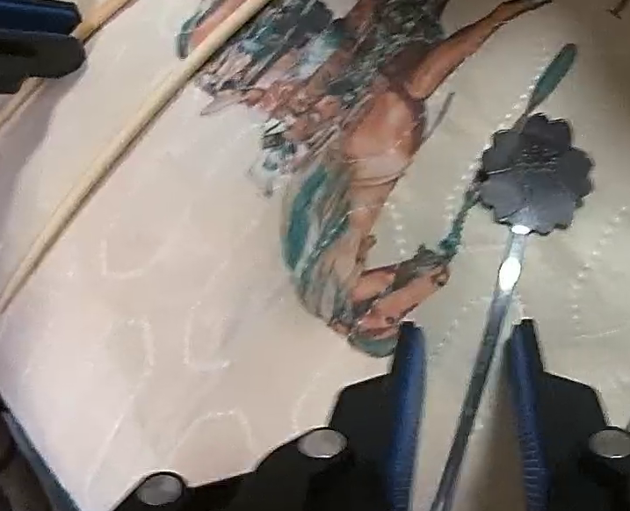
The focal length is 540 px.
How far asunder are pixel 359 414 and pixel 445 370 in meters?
0.04

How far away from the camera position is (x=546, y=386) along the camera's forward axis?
0.09m

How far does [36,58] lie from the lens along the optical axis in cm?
14.9

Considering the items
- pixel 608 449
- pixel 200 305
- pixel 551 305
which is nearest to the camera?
pixel 608 449

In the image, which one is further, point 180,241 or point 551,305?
point 180,241

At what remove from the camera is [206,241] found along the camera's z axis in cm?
14.3

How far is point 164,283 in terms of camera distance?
0.476 ft

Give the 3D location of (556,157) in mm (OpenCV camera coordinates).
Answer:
(59, -24, 122)

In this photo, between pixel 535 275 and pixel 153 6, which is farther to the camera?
pixel 153 6

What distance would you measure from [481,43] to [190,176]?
87 mm

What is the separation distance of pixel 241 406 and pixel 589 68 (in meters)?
0.13

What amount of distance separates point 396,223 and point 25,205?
0.12 meters

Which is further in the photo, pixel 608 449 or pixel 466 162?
pixel 466 162

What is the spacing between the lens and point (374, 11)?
0.14m

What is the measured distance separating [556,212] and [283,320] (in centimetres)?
7.2

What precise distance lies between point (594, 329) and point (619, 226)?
27 millimetres

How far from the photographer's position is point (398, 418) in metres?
0.09

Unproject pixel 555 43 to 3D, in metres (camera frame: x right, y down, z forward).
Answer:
(0.062, -0.057, 0.126)

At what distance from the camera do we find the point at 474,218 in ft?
0.41

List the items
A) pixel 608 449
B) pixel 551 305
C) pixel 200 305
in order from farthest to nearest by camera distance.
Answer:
pixel 200 305 > pixel 551 305 > pixel 608 449

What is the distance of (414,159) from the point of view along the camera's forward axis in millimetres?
131

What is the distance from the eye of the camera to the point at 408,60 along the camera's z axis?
0.14 m

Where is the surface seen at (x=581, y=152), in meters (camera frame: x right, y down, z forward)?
(0.065, -0.026, 0.121)
